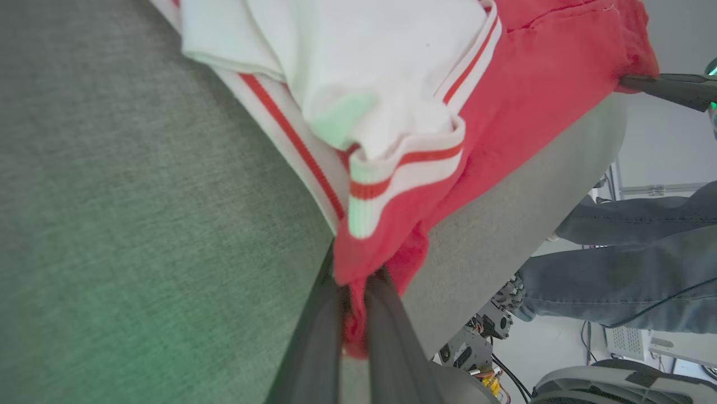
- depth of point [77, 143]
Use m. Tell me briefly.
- Point [77, 143] lies at roughly 0.084 metres from the camera.
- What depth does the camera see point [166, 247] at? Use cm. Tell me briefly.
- The range from the camera to point [166, 247] is 9.6 centimetres.
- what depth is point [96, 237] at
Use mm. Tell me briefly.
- Along the camera's viewing axis, point [96, 237] is 87 millimetres out.
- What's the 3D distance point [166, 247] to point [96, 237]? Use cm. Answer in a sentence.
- Point [96, 237] lies at a distance from point [166, 247] of about 2.1 centimetres.
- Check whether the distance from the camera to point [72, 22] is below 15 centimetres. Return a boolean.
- True
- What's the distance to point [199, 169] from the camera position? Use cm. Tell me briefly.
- The distance between the lens and point [199, 169] is 10.1 centimetres.
